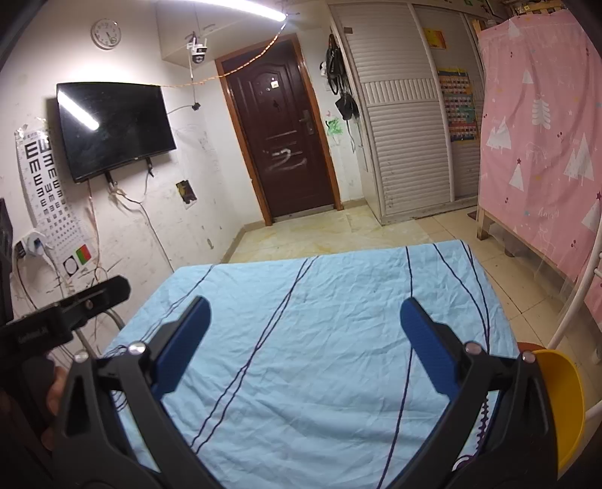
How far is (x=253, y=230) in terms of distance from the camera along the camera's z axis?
267.6 centimetres

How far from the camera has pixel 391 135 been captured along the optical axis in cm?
164.5

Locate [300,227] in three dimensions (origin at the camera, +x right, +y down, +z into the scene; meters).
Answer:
(-0.052, -0.095, 2.422)

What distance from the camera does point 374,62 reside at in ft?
4.526

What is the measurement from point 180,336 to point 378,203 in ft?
6.560

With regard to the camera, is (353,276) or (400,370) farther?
(353,276)

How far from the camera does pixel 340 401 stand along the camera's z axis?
0.539ft

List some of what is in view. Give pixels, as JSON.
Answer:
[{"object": "smooth yellow bowl", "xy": [561, 406]}]

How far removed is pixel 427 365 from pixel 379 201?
195.5 cm

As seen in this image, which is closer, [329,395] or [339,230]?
[329,395]

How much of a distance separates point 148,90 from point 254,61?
128.5cm

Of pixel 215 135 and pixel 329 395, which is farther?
pixel 215 135

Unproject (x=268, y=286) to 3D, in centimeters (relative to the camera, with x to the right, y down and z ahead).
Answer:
(-5.7, 7.6, 34.9)

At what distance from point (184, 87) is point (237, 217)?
160.8 cm

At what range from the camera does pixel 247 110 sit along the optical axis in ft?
7.129

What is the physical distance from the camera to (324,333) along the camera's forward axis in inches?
9.60

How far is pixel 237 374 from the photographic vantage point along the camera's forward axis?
0.698ft

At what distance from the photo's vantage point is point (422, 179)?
70.35 inches
